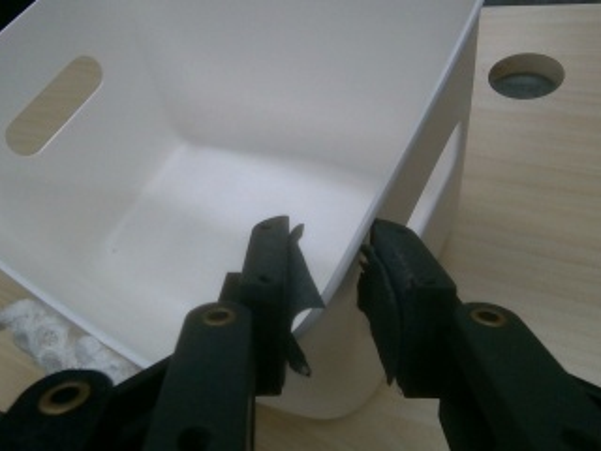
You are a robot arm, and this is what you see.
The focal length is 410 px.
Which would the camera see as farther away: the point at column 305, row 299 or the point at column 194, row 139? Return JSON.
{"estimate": "point at column 194, row 139"}

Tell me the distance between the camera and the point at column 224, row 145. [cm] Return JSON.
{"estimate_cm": 32.2}

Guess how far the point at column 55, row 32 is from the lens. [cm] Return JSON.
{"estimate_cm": 24.6}

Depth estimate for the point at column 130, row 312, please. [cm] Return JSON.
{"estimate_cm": 26.1}

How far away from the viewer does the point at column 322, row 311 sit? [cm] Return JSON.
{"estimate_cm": 8.8}

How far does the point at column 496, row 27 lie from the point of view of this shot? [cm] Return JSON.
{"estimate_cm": 33.6}

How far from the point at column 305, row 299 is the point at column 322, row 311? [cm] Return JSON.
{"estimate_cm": 0.6}

